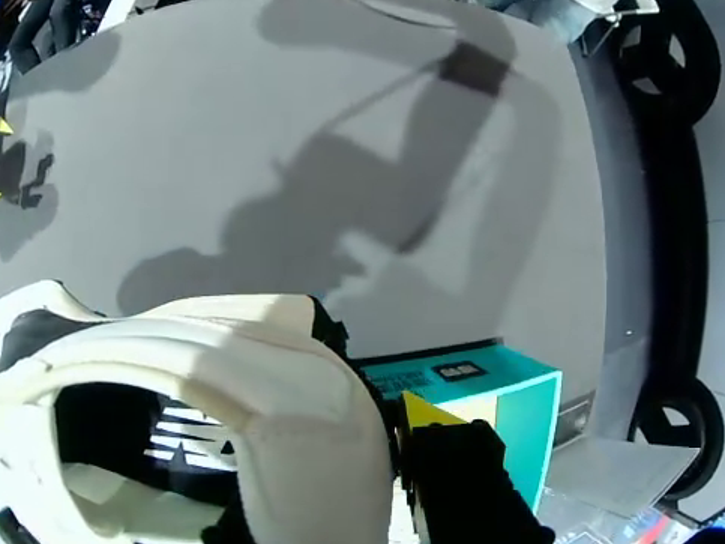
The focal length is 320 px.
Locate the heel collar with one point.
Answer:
(206, 430)

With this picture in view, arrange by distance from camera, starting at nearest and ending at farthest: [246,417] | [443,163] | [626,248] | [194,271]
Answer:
[246,417] < [194,271] < [443,163] < [626,248]

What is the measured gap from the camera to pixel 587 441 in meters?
0.47

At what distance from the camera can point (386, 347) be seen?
418 millimetres

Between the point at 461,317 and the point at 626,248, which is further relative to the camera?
the point at 626,248

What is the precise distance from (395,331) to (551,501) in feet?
1.23

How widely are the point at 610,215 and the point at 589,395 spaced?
145.5cm

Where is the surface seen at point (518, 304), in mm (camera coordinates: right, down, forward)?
(242, 50, 451)

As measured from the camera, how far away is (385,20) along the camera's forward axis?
0.40m

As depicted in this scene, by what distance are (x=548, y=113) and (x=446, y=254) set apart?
0.34 metres

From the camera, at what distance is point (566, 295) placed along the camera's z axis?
1.542 ft

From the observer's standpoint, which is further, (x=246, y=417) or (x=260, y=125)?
(x=260, y=125)

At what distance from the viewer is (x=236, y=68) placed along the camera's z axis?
367 millimetres

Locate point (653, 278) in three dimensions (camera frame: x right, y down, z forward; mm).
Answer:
(2016, 35, 1519)

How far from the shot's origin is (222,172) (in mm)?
375

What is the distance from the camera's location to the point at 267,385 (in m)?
0.07

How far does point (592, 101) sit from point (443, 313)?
197.4 cm

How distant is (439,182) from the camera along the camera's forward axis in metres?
0.42
